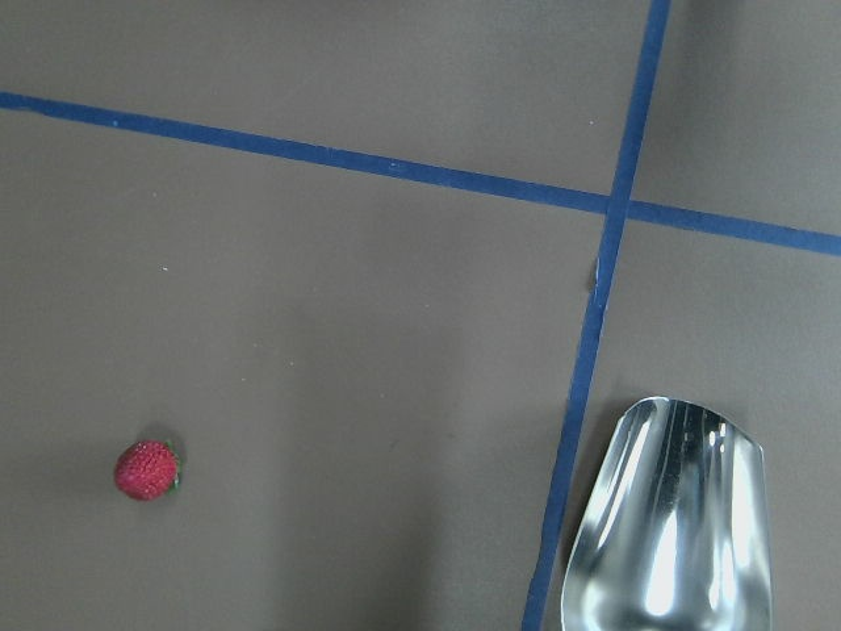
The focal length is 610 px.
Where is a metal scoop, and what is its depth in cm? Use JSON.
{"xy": [670, 552], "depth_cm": 30.0}
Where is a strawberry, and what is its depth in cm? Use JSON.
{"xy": [147, 467], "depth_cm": 32.7}
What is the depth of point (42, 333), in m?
0.36
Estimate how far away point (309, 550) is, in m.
0.34
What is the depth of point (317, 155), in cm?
33.9
